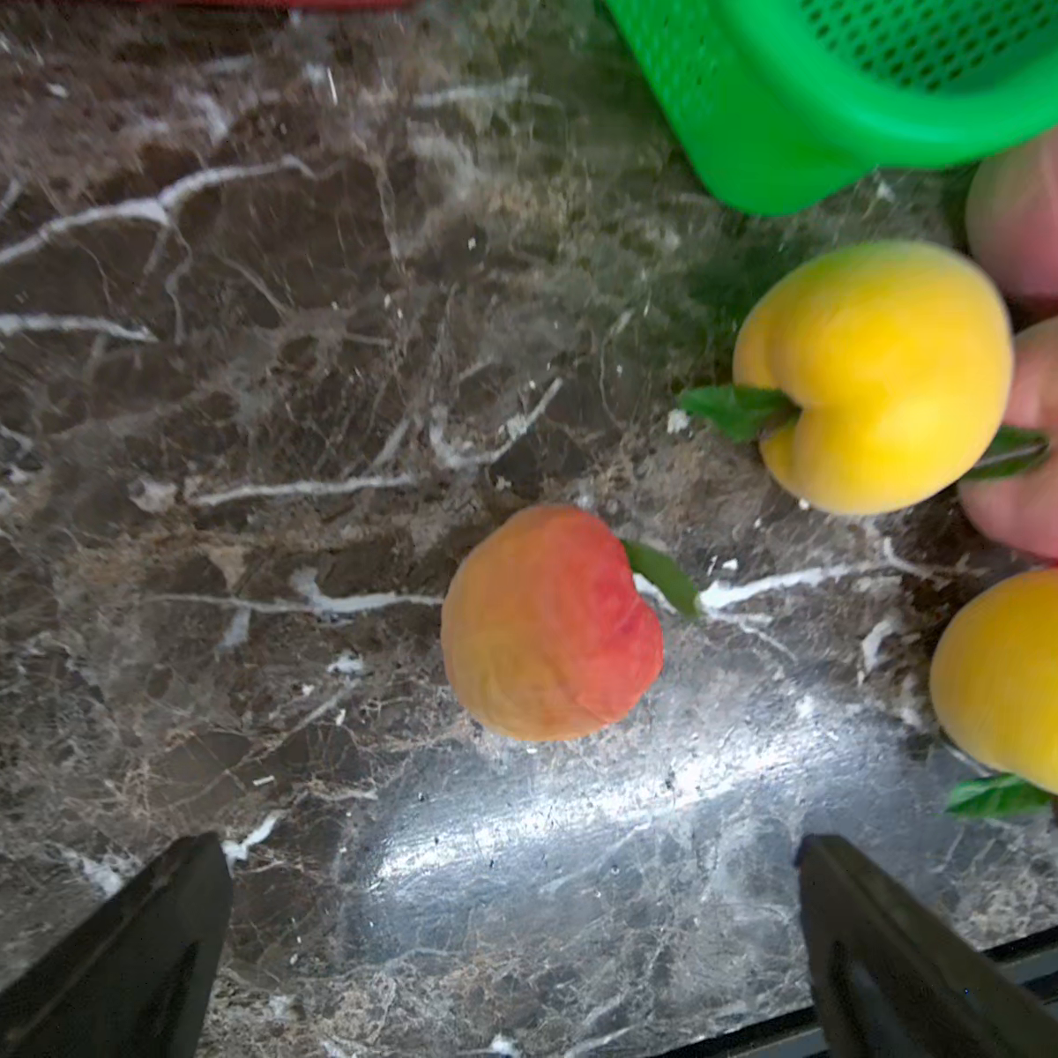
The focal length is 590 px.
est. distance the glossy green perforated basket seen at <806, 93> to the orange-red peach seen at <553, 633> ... 6 inches.
